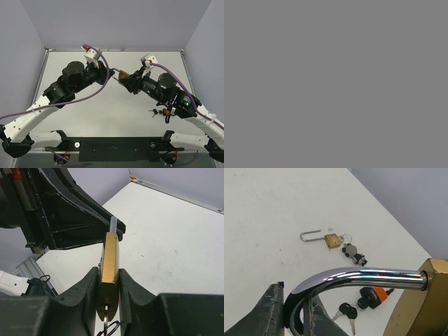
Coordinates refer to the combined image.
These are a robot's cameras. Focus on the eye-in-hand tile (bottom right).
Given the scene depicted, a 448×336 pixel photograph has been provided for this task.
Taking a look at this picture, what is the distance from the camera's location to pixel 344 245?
696 mm

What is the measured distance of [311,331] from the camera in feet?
0.299

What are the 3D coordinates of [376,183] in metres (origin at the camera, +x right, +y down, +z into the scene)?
(0.105, -0.179, 0.853)

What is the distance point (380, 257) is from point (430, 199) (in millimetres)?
193

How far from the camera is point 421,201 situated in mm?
795

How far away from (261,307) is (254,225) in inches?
21.19

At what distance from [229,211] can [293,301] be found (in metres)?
0.534

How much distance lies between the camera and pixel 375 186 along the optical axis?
33.85 inches

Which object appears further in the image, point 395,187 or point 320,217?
point 395,187

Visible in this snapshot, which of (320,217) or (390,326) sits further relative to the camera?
(320,217)

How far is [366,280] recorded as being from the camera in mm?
128

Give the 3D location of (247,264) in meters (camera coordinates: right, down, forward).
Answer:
(-0.165, 0.022, 0.577)

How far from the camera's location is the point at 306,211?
702 mm

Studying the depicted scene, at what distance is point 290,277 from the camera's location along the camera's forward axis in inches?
23.69

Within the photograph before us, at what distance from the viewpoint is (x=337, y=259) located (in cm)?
66.9

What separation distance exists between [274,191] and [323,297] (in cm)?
25.7

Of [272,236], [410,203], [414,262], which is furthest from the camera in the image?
[410,203]
